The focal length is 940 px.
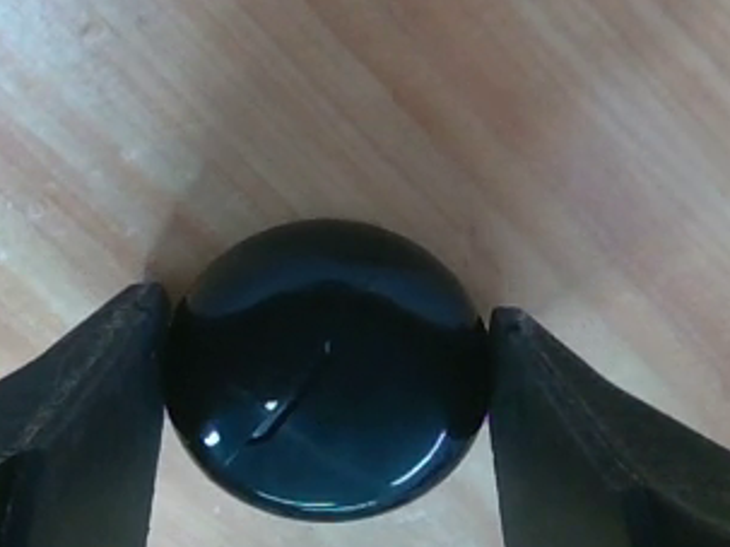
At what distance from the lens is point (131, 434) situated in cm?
12.0

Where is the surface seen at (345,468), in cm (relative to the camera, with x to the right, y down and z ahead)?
(-0.3, 2.7, 13.6)

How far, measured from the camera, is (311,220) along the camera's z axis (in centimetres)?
13.6

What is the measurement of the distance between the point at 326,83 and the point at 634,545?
81mm

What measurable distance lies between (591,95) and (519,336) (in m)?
0.04

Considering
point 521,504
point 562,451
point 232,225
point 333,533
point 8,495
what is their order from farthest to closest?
point 333,533
point 232,225
point 521,504
point 562,451
point 8,495

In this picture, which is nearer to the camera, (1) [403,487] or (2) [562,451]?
(2) [562,451]

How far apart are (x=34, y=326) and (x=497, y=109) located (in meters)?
0.08

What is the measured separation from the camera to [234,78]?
13.5 cm

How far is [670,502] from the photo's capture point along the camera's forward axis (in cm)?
7.7

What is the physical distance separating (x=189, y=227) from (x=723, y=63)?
0.08 meters

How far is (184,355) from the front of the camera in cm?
13.3

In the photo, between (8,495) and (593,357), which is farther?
(593,357)

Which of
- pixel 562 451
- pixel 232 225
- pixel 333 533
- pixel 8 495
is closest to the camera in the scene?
pixel 8 495

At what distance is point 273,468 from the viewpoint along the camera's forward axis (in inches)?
5.34

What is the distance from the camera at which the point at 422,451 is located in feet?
0.45

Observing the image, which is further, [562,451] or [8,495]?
[562,451]

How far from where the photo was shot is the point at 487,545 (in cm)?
17.9

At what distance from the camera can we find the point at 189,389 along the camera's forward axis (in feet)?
0.44

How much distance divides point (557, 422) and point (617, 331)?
59mm

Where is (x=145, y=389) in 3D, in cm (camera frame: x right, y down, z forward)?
(-3.0, 1.6, 12.8)

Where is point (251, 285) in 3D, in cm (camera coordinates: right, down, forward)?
(-1.5, 0.2, 12.8)

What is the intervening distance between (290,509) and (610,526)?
6.5 cm
